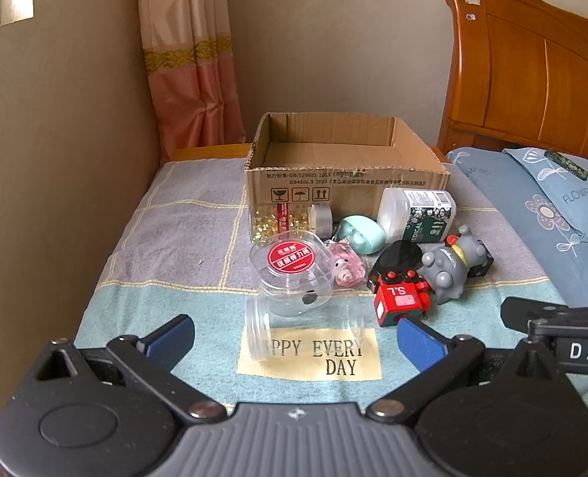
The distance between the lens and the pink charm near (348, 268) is 30.1 centimetres.
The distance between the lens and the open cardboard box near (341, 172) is 34.2 centimetres.
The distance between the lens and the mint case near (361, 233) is 34.3 centimetres.
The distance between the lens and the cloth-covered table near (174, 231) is 37.3 centimetres.
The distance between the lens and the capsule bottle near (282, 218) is 33.3 centimetres.
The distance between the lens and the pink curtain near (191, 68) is 64.9 centimetres.
